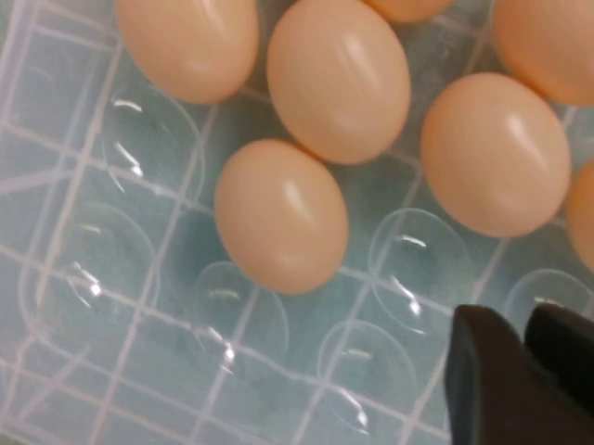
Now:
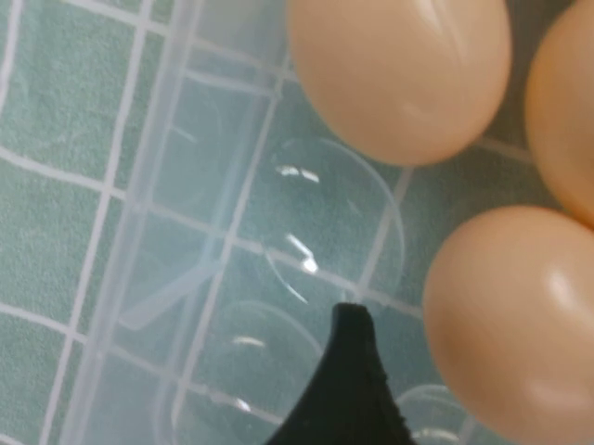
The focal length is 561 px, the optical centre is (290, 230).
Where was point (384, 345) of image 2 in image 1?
[196, 238]
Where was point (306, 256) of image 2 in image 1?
[141, 172]
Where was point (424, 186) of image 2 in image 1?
[222, 125]
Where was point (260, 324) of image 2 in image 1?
[106, 224]
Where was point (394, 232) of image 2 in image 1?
[203, 157]
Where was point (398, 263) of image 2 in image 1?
[205, 179]
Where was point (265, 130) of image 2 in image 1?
[110, 77]
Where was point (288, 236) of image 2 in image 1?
[127, 157]
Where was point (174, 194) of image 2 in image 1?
[40, 123]
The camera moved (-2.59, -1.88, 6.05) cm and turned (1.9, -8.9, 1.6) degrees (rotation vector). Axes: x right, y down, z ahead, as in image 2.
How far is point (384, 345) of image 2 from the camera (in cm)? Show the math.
Match in image 1: (196, 238)
Lens distortion: small
With the camera's turn undone = (196, 238) rotated by (-1.9, 8.9, -1.6) degrees = (284, 258)
Disparity in x = 284 - 384 = -100 px
Pixels from centre = 284 - 290 = -6 px
Depth = (focal length × move right - pixels from centre × move ahead) / disparity = (561 × (-2.59) - (-6) × 6.05) / (-100) = (-1452.99 - (-36.3)) / (-100) = -1416.69 / (-100) = 14.2 cm
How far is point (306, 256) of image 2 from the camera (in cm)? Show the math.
Match in image 1: (141, 172)
Lens distortion: small
With the camera's turn undone = (141, 172) rotated by (-1.9, 8.9, -1.6) degrees = (230, 195)
Disparity in x = 230 - 306 = -76 px
Pixels from centre = 230 - 290 = -60 px
Depth = (focal length × move right - pixels from centre × move ahead) / disparity = (561 × (-2.59) - (-60) × 6.05) / (-76) = (-1452.99 - (-363)) / (-76) = -1089.99 / (-76) = 14.3 cm
